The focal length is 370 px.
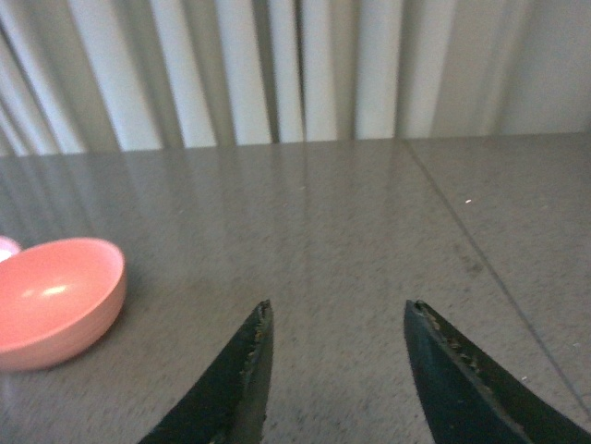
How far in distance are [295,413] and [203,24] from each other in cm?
60.8

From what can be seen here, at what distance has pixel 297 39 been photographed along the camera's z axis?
0.612 metres

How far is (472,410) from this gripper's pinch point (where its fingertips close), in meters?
0.043

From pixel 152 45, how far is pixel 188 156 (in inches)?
7.75

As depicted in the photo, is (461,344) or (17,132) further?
(17,132)

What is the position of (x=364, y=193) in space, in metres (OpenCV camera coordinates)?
(0.098, -0.047, 0.526)

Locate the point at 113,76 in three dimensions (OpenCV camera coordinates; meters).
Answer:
(-0.318, -0.262, 0.635)

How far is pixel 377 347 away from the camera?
0.991 feet

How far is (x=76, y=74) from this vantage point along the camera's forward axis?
656mm

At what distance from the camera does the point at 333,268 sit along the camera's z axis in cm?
39.0

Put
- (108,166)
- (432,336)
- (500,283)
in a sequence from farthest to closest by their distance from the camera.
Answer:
(108,166) > (500,283) > (432,336)

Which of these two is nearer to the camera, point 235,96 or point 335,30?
point 335,30

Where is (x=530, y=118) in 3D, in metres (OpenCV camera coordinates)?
(0.449, -0.206, 0.697)

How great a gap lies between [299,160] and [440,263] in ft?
1.050

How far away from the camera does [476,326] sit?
317mm

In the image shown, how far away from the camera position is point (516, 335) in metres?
0.308

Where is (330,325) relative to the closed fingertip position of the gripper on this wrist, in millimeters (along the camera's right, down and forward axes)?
(22, 64, 224)

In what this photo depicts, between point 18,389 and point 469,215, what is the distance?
0.494 metres

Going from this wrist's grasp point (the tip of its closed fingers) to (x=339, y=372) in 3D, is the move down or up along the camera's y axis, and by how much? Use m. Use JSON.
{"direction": "down", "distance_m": 0.090}

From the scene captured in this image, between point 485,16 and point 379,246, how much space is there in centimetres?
46.5

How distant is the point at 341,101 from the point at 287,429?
56.8 centimetres

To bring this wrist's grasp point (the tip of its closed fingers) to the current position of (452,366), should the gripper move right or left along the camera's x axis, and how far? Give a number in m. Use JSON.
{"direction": "right", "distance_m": 0.024}

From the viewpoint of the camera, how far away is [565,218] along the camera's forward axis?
0.454m

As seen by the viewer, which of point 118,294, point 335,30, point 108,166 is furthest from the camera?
point 108,166

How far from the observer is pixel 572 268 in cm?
37.6

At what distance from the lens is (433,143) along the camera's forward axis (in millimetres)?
672

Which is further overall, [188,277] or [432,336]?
[188,277]
